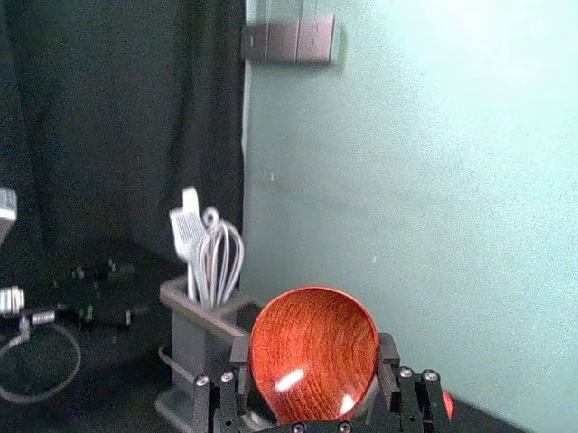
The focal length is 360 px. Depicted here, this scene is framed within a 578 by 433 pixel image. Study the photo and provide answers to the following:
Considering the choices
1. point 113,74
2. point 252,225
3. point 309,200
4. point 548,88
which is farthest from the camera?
point 252,225

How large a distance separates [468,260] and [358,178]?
0.291 meters

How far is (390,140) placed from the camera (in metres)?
0.766

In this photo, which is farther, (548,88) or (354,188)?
(354,188)

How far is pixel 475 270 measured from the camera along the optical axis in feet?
2.359

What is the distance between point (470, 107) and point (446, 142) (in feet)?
0.248

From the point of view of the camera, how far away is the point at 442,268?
0.756 m

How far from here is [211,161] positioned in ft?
3.141

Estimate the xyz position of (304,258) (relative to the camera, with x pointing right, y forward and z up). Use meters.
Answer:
(0.044, 0.952, -0.110)

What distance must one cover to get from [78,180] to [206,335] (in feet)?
2.032

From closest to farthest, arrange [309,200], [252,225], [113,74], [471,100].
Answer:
[471,100], [113,74], [309,200], [252,225]

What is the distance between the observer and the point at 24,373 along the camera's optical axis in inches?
17.52

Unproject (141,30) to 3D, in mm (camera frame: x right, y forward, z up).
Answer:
(-321, 771, 410)

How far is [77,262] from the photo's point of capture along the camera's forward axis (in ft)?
2.454

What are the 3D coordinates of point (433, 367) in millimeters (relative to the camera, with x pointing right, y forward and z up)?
(333, 806, -344)

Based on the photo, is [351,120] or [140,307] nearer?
[140,307]

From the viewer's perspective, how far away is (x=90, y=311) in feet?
1.350

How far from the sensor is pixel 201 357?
0.359 m

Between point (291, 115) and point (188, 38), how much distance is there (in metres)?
0.302

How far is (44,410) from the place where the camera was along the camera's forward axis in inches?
15.70

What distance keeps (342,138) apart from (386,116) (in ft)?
0.369

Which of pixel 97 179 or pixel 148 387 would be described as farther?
pixel 97 179

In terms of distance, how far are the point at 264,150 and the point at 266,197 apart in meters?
0.128
